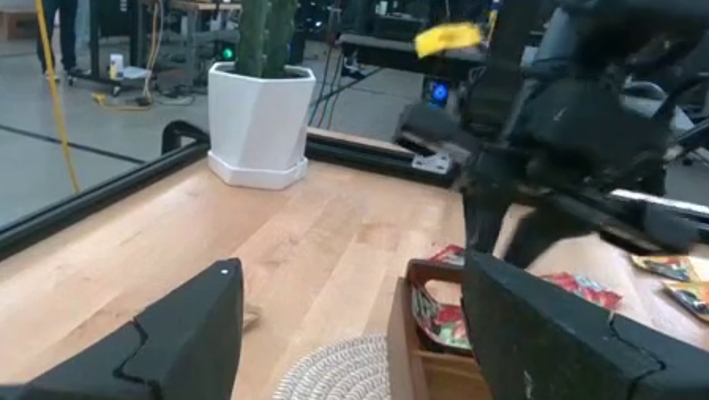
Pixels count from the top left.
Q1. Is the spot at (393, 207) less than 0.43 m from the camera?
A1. no

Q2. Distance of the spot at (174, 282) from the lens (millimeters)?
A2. Looks like 413 mm.

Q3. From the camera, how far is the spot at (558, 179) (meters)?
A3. The depth is 0.304 m.

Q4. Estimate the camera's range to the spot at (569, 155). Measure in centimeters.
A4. About 28.8 cm from the camera.

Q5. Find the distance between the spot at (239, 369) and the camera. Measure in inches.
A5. It's about 13.2 in away.

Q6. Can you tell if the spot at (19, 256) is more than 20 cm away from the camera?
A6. yes

